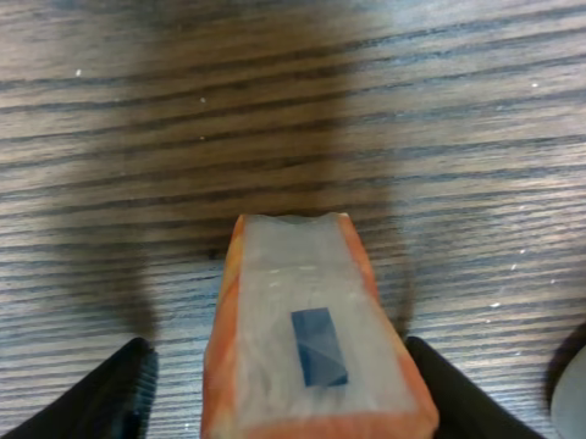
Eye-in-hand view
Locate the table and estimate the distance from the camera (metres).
x=61, y=122, 0.08 m
